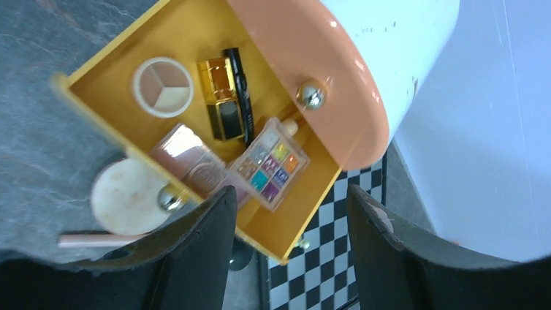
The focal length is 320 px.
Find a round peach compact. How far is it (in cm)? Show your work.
Location: (161, 80)
Edges: (162, 57), (162, 117)
Apparent size = 117 - 57 = 60 px
Real size ~ 4.8 cm
Distance from the camera = focal length * real size / apparent size = 320 * 4.8 / 60 = 25.6 cm
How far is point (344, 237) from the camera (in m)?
0.581
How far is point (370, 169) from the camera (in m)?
0.609
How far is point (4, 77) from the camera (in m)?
0.277
